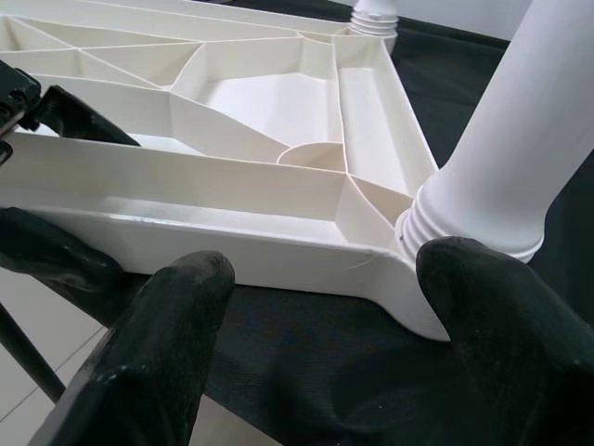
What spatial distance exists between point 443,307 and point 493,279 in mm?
20

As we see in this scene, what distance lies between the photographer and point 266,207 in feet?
0.693

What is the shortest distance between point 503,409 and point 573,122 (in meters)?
0.085

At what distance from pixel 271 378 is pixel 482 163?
12.3 cm

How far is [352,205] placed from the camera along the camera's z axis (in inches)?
7.73

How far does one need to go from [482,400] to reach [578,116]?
8.5cm

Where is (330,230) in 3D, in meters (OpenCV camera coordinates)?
(0.019, 0.007, 0.212)

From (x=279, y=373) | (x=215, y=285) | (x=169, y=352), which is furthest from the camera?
(x=279, y=373)

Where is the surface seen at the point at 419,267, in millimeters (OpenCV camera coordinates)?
(34, 13, 104)

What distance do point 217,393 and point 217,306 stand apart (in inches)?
3.81

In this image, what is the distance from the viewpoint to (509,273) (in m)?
0.072

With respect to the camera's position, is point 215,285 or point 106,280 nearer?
point 215,285

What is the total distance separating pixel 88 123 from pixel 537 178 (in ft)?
0.682

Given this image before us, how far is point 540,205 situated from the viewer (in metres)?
0.126

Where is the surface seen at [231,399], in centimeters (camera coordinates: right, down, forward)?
(-2.9, 7.9, 16.4)

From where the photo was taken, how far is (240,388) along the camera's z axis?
0.542 ft

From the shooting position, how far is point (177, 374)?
0.208 feet

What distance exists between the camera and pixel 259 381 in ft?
0.545

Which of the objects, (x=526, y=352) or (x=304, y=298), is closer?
(x=526, y=352)

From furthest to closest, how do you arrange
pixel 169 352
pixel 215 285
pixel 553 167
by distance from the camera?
pixel 553 167
pixel 215 285
pixel 169 352

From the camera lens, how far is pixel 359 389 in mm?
163

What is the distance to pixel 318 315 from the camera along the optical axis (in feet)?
0.605
